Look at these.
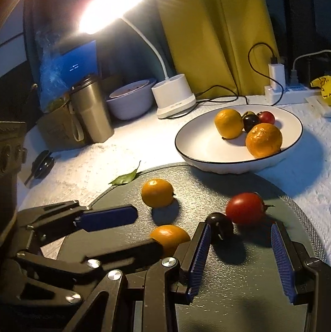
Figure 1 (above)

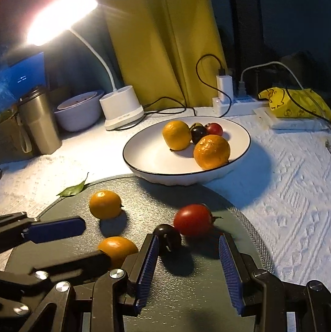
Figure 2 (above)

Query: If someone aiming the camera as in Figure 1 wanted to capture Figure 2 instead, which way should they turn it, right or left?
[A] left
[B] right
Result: B
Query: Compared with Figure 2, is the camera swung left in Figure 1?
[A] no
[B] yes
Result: B
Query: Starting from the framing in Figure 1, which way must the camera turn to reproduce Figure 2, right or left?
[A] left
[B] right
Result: B
